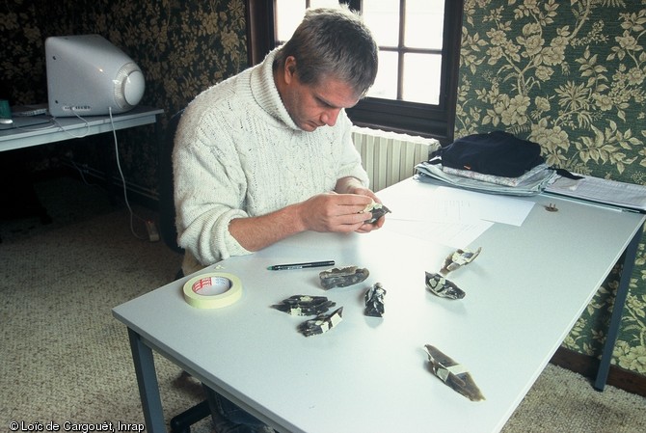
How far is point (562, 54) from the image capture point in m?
1.66

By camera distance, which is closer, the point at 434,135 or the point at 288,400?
the point at 288,400

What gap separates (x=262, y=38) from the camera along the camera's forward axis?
8.32ft

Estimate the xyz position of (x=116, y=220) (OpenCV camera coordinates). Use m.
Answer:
(-1.30, 0.02, 3.32)

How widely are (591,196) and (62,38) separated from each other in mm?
2581

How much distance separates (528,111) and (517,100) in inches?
2.1

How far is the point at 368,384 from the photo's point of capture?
31.2 inches

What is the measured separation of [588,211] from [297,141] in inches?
32.6

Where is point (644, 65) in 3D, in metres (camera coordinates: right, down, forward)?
(0.94, -0.44, 1.54)

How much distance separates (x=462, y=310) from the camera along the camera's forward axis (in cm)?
99

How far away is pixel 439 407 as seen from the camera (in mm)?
745

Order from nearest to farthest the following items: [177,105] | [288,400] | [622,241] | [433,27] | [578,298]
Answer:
[288,400] < [578,298] < [622,241] < [433,27] < [177,105]

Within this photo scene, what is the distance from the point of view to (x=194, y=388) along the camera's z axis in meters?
1.86

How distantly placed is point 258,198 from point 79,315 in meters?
1.36

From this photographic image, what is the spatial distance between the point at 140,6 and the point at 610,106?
2.50 meters

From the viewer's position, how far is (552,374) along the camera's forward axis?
6.34 feet

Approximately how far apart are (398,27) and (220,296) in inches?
62.2

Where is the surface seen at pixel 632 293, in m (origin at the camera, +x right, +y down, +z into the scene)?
(1.04, 0.26, 1.77)

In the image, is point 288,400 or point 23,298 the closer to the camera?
point 288,400

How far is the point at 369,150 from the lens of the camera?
2.15 m

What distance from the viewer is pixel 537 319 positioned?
0.96m

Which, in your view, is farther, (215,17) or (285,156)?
(215,17)

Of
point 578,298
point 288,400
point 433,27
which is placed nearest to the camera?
point 288,400
